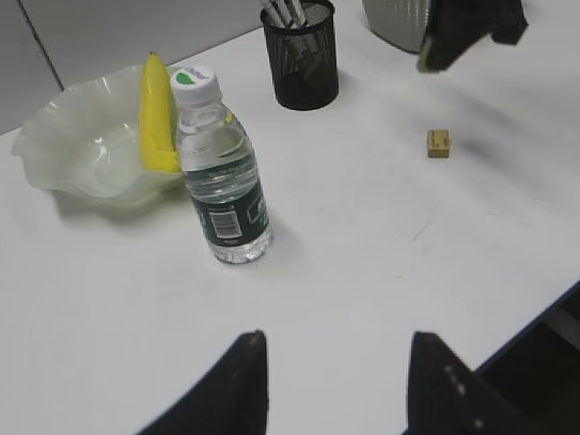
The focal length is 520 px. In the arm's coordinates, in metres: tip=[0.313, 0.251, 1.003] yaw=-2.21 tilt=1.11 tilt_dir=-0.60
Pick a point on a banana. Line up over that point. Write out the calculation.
Banana: pixel (157, 151)
Going straight down, the gripper lands: below the picture
Gap right in the picture ≈ -0.186 m
Gap up in the picture ≈ 0.353 m
Picture right, in the arm's axes = (cos(yaw), sin(yaw)) = (cos(-2.21), sin(-2.21)) = (-0.597, -0.803)
Picture up, in the arm's axes = (-sin(yaw), cos(yaw)) = (0.803, -0.597)
Move = gap right * picture right + gap up * picture up = -0.186 * (-0.597, -0.803) + 0.353 * (0.803, -0.597) = (0.395, -0.061) m
Target = tip + move = (0.313, 0.251) + (0.395, -0.061) = (0.708, 0.190) m
Distance to move = sqrt(0.395^2 + (-0.061)^2) = 0.400 m
Already lined up (within 0.02 m)? 0.400 >= 0.02, so no
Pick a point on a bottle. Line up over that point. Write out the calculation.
Bottle: pixel (219, 167)
Going straight down, the gripper lands: below the picture
Gap right in the picture ≈ -0.093 m
Gap up in the picture ≈ 0.240 m
Picture right, in the arm's axes = (cos(yaw), sin(yaw)) = (cos(-2.21), sin(-2.21)) = (-0.597, -0.803)
Picture up, in the arm's axes = (-sin(yaw), cos(yaw)) = (0.803, -0.597)
Move = gap right * picture right + gap up * picture up = -0.093 * (-0.597, -0.803) + 0.240 * (0.803, -0.597) = (0.248, -0.069) m
Target = tip + move = (0.313, 0.251) + (0.248, -0.069) = (0.561, 0.182) m
Distance to move = sqrt(0.248^2 + (-0.069)^2) = 0.257 m
Already lined up (within 0.02 m)? 0.257 >= 0.02, so no
